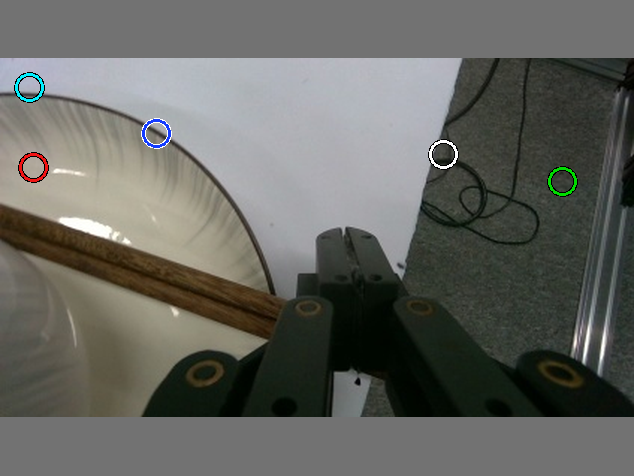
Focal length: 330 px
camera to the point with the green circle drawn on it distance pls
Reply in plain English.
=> The depth of the point with the green circle drawn on it is 86 centimeters.
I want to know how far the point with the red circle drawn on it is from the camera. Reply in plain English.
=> Seen from the camera, the point with the red circle drawn on it lies at a depth of 13 centimeters.
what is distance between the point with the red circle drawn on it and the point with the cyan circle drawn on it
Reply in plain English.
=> The distance separating the point with the red circle drawn on it and the point with the cyan circle drawn on it is roughly 5 centimeters.
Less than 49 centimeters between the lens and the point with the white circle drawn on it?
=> No
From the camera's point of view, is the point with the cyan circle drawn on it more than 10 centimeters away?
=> Yes
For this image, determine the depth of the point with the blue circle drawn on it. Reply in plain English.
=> The camera is separated from the point with the blue circle drawn on it by 12 centimeters.
